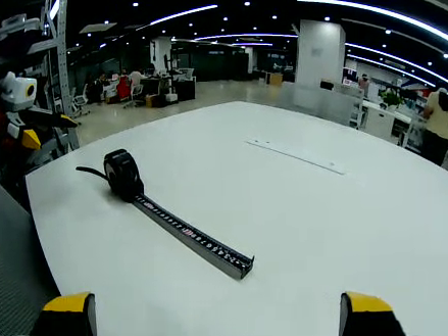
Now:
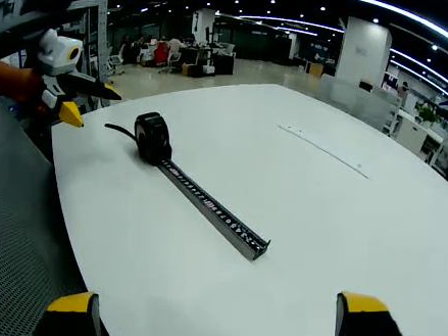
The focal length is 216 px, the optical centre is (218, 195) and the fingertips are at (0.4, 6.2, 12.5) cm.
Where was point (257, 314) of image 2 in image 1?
[254, 330]
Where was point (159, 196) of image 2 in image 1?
[137, 231]
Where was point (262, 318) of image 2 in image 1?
[260, 333]
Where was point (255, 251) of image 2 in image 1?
[241, 270]
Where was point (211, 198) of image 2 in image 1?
[189, 226]
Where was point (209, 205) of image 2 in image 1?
[188, 233]
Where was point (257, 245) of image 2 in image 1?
[242, 263]
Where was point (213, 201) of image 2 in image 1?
[191, 229]
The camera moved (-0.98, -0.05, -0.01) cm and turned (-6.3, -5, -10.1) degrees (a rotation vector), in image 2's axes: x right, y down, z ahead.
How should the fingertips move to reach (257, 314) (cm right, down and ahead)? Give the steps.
In image 1: (254, 330)
Lens distortion: too large to triangulate
Depth by eye: about 20.6 cm
Right of the camera: about 4.3 cm
Down from the camera: about 12.9 cm
Offset = (right, down, depth) - fingertips = (4.3, 12.9, 20.6) - (0.4, 6.2, 12.5) = (3.9, 6.7, 8.1) cm
Between the fingers? no
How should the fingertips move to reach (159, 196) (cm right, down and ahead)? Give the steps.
In image 1: (137, 231)
Lens distortion: small
Corrected for the turn = (137, 231) rotated by (6.3, 5, 10.1) degrees = (156, 194)
Parallax in x = 156 - 159 = -3 px, too small to triangulate
Depth by eye: about 32.9 cm
Right of the camera: about -9.2 cm
Down from the camera: about 0.2 cm
Offset = (right, down, depth) - fingertips = (-9.2, 0.2, 32.9) - (0.4, 6.2, 12.5) = (-9.6, -6.0, 20.4) cm
Between the fingers? no
